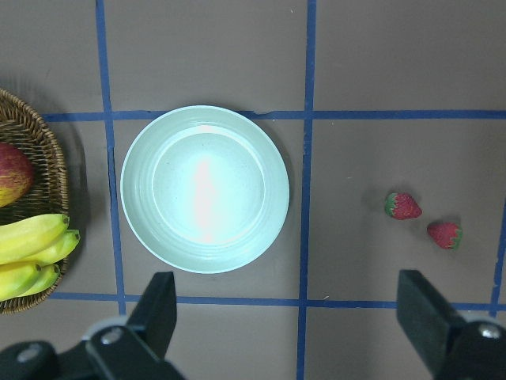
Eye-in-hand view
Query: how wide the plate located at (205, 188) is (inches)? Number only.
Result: 7.7
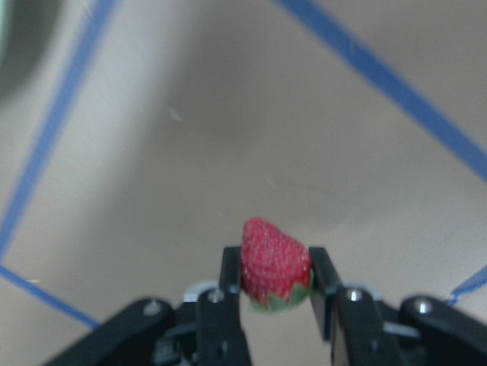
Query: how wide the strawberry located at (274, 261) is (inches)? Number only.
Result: 1.1
